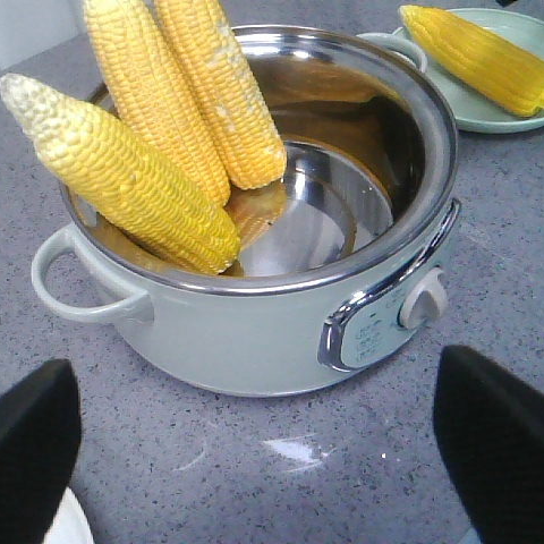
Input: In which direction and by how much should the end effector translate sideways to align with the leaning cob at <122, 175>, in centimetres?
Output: 6.3 centimetres to the left
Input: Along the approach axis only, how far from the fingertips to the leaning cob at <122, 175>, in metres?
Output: 0.171 metres
